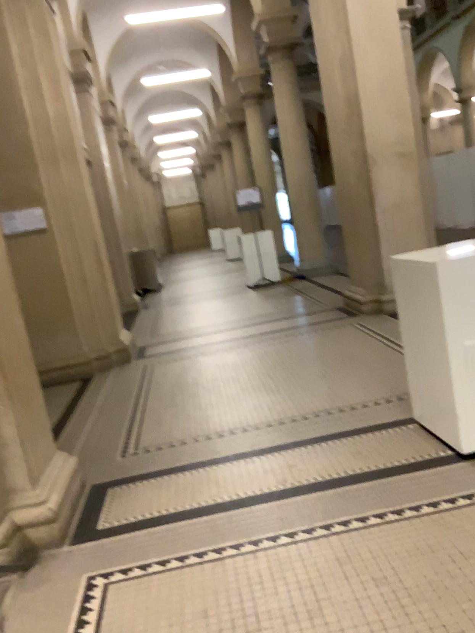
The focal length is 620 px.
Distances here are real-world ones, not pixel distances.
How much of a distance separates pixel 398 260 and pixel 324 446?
1.13 m

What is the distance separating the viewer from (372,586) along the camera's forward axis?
7.13 feet

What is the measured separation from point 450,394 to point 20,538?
2.12 m

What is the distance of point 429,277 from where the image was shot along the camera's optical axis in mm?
3032

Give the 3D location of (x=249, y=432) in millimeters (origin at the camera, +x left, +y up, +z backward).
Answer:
(-79, -744, -3944)

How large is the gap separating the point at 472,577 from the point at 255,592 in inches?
30.4

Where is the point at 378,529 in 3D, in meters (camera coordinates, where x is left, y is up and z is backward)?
(-0.58, -0.88, -2.53)

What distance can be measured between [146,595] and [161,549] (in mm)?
324

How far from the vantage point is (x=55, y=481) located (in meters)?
3.12

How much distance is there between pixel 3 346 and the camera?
2.99m

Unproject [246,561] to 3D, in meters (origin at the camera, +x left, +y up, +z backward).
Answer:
(-0.04, -0.99, -2.48)

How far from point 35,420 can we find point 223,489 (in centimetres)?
103

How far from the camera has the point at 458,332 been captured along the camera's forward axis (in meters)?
2.91

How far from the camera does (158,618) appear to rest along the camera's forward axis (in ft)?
7.28

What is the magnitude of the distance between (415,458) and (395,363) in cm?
178

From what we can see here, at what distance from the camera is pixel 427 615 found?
6.51ft

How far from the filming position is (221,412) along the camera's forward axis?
4.43 meters

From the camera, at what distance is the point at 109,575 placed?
2.56m
